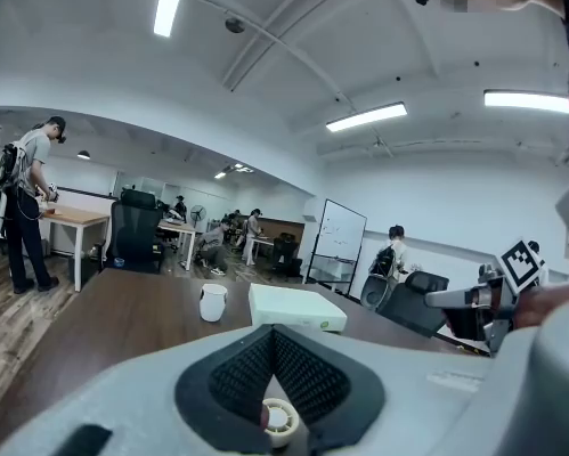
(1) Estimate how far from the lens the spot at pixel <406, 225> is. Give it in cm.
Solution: Its depth is about 278.4 centimeters.
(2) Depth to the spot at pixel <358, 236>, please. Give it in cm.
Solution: Its depth is about 329.0 centimeters.
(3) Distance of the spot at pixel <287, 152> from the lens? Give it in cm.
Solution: Roughly 362.9 centimeters from the viewpoint.
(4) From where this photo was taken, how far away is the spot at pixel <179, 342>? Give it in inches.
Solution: Somewhere near 11.8 inches.
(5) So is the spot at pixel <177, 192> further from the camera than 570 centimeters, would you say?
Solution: no
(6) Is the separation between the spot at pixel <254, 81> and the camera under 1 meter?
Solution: no
